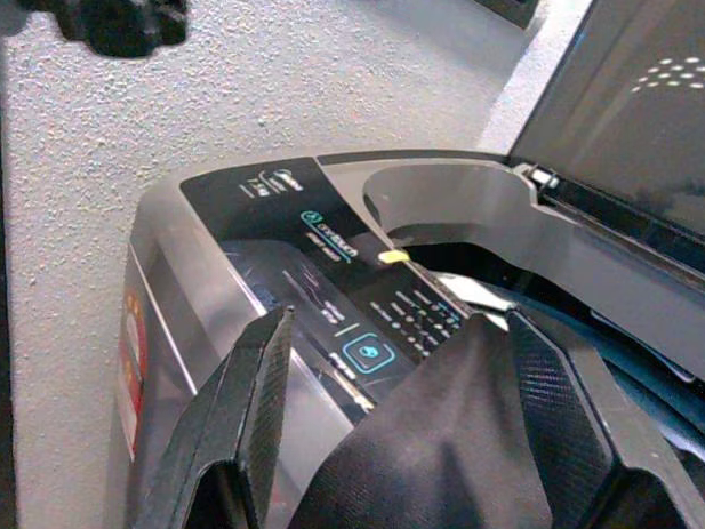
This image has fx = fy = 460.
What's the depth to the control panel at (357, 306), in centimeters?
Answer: ~19.9 centimeters
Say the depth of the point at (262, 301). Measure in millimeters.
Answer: ~196 millimeters
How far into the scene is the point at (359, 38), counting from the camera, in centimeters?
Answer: ~50.0 centimeters
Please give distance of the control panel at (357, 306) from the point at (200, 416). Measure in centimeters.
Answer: ~12.6 centimeters
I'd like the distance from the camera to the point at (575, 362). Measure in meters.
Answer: ~0.084 meters
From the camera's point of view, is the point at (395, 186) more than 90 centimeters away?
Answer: no
